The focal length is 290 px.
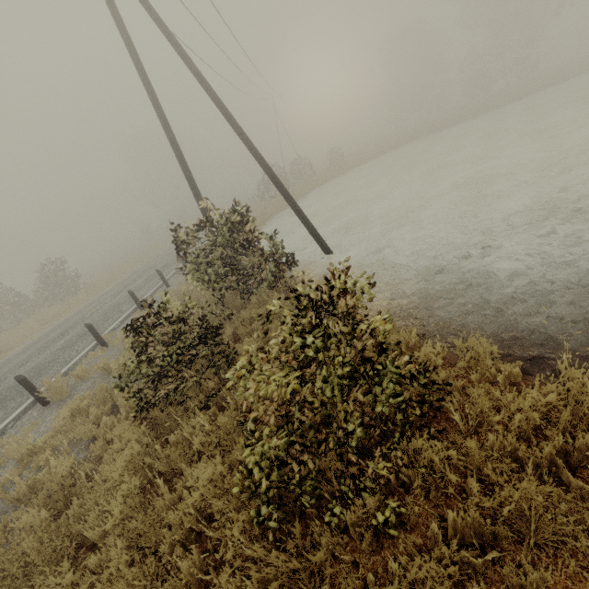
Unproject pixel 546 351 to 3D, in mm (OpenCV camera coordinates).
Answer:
(3320, 747, 3885)

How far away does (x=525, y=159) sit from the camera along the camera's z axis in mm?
12336

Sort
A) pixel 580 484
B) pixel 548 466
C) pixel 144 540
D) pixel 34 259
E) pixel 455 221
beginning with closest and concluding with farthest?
pixel 580 484 → pixel 548 466 → pixel 144 540 → pixel 455 221 → pixel 34 259

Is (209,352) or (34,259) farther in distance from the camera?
(34,259)

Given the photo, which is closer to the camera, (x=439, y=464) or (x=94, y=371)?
(x=439, y=464)

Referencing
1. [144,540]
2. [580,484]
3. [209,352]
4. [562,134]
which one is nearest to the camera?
[580,484]

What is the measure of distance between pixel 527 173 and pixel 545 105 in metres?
17.8

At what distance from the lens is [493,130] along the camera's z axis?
2114cm

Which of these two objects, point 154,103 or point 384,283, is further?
point 154,103

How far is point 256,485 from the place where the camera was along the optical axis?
278cm

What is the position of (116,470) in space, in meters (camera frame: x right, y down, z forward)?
(-2.51, 2.48, 4.15)

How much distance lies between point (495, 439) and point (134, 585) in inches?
149

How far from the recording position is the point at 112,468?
4.15m

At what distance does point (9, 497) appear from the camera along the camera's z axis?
478 centimetres

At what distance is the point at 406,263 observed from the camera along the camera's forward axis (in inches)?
306

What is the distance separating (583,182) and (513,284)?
5.85 meters

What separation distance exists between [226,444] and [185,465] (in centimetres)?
63

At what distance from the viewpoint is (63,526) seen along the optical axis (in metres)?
3.85

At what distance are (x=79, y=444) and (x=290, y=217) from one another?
17.7 meters

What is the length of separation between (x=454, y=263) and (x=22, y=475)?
388 inches

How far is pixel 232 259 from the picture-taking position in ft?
25.7

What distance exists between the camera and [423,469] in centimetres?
258
